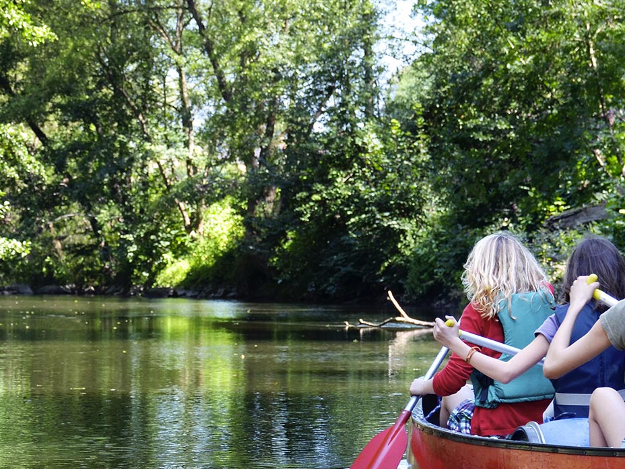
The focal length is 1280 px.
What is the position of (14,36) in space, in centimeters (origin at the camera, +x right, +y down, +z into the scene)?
(-896, -595, 3958)

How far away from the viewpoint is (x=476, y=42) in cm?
2633

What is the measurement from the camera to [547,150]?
24.9 metres

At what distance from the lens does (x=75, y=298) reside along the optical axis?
4176cm

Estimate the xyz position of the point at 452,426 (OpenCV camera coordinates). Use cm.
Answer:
(81, 111, 731)

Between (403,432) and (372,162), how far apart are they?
26.5 meters

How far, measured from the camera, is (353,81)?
3496cm

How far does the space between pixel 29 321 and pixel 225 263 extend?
15.9 m

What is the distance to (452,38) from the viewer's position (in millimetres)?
28342

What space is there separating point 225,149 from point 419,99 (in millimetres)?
10783

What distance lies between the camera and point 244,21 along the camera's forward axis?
37.1m

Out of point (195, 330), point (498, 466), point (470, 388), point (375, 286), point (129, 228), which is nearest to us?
point (498, 466)

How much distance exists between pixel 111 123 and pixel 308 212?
956cm

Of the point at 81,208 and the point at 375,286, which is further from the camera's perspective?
the point at 81,208

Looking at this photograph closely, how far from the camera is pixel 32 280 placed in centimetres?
4802

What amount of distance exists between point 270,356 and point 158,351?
1.78 meters

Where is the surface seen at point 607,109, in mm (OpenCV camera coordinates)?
(5627, -2389, 24300)

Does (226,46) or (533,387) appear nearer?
(533,387)

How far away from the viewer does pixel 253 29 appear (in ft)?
120

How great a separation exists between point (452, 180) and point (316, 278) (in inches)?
351

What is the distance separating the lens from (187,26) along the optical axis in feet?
135

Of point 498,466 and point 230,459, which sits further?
point 230,459

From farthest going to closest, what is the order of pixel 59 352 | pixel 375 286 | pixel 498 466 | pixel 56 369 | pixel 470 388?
1. pixel 375 286
2. pixel 59 352
3. pixel 56 369
4. pixel 470 388
5. pixel 498 466
